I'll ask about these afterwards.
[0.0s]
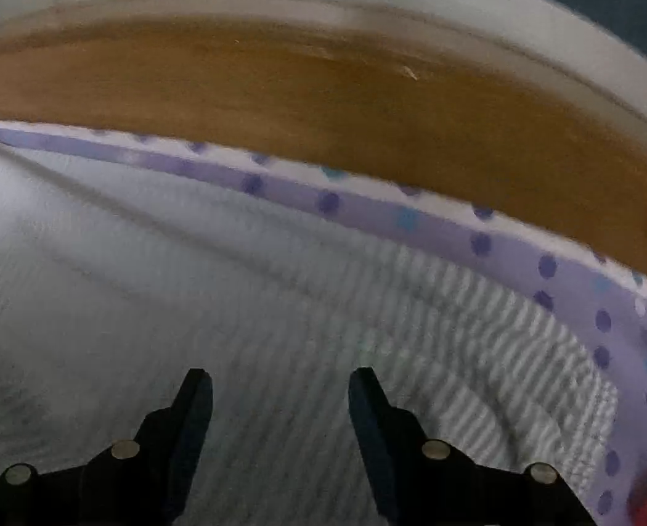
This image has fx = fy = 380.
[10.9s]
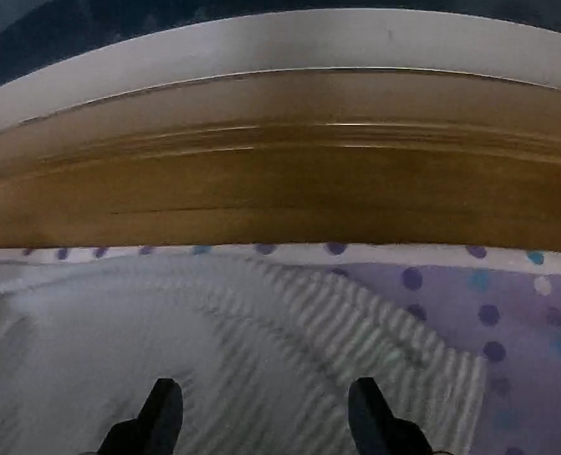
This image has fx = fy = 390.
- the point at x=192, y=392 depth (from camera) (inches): 6
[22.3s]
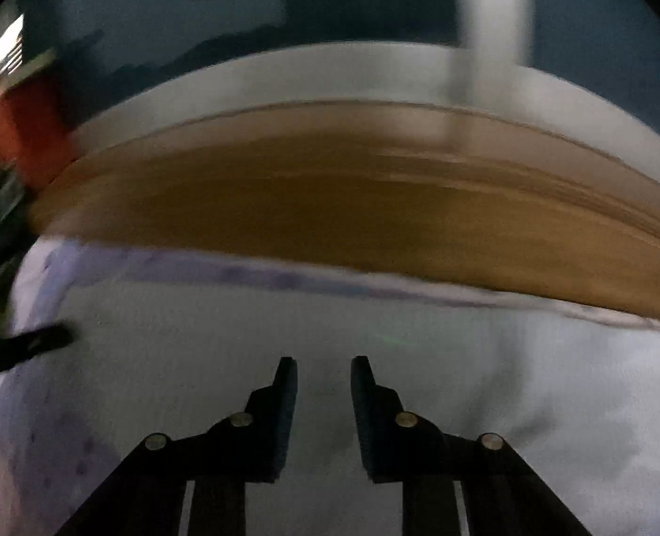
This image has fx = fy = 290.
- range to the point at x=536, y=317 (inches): 5
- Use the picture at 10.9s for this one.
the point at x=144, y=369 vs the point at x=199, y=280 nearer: point at x=144, y=369
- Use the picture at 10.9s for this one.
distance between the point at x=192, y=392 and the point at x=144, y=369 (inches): 1
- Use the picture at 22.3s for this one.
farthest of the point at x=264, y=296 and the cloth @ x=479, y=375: point at x=264, y=296
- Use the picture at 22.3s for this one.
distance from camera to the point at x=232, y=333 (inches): 6
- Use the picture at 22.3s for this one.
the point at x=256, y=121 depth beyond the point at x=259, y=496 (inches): 5
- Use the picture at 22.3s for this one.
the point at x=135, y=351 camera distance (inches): 6
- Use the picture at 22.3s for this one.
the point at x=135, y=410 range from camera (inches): 5
